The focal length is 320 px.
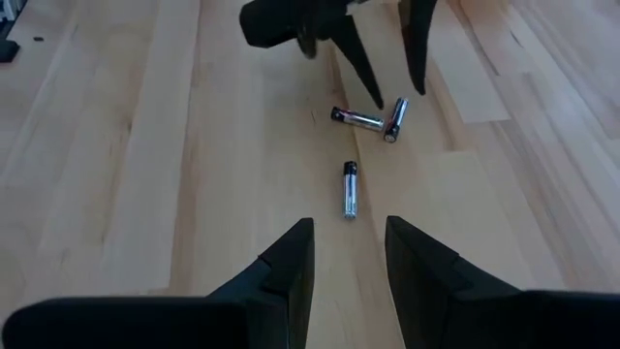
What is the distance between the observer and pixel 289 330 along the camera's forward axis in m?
0.063

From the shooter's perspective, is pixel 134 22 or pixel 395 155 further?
pixel 134 22

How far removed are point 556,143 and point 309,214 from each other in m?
0.208

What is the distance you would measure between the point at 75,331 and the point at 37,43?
0.410 meters

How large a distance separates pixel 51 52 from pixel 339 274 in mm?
352

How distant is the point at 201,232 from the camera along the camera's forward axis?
21.8 cm

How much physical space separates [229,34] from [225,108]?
10.1 cm

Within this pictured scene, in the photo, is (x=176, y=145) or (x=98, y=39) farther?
(x=98, y=39)

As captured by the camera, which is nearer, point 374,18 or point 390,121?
point 390,121

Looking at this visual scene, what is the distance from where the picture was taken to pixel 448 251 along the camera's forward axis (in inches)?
2.96

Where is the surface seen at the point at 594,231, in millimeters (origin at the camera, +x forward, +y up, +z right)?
(216, -38, 195)

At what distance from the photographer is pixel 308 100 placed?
27.8 centimetres

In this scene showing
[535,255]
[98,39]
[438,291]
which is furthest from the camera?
[98,39]

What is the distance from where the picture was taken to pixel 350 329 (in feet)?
0.614

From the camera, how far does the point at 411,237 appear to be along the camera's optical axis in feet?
0.282

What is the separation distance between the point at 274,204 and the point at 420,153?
4.75 inches

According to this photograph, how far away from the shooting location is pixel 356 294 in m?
0.197

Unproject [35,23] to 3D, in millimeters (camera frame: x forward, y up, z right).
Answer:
(336, 163, -296)

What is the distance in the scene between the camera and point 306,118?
267 millimetres

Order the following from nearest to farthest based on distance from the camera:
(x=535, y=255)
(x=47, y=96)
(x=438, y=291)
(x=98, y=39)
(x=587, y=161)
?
(x=438, y=291)
(x=535, y=255)
(x=587, y=161)
(x=47, y=96)
(x=98, y=39)

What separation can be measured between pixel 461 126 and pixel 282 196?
0.159 m

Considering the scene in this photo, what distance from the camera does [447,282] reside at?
0.063 metres

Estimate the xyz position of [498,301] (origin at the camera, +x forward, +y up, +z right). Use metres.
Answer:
(0.047, -0.019, 0.028)
